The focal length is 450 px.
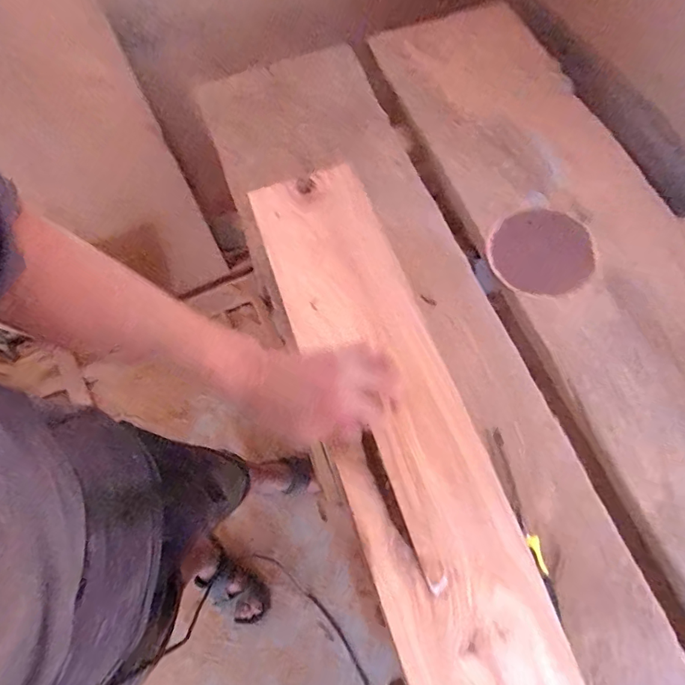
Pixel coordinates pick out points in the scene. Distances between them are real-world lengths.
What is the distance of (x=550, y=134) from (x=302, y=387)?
73.5 cm

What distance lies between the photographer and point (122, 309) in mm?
364

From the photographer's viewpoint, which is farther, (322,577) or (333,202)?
(322,577)

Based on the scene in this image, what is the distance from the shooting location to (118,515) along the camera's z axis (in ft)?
1.397

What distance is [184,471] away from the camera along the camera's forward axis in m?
0.591

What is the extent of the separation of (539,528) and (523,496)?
0.042 m

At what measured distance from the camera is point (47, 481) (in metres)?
0.300

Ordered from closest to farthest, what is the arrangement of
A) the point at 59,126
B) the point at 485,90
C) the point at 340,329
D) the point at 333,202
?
the point at 340,329 → the point at 333,202 → the point at 485,90 → the point at 59,126

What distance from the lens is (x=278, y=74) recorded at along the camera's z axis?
893 mm

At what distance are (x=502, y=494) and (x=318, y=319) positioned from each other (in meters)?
0.266

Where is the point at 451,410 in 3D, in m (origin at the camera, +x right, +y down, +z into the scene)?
(0.113, 0.070, 0.462)

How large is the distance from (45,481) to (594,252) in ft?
2.502

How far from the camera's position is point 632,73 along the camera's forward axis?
81.0 cm

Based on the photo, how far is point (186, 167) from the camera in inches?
47.01

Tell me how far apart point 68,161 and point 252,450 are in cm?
84.0

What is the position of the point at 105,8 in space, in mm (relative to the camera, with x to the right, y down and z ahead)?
(-506, -712, 952)

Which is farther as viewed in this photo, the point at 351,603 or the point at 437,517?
the point at 351,603

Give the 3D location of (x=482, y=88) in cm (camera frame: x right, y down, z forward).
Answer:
(27.8, -50.4, 88.4)

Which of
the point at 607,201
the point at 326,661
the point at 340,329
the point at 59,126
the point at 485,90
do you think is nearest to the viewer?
the point at 340,329

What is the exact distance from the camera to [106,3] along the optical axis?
3.111 ft

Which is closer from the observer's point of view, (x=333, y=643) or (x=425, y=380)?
(x=425, y=380)

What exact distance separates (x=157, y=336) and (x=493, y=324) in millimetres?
485

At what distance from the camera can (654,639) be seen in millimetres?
513
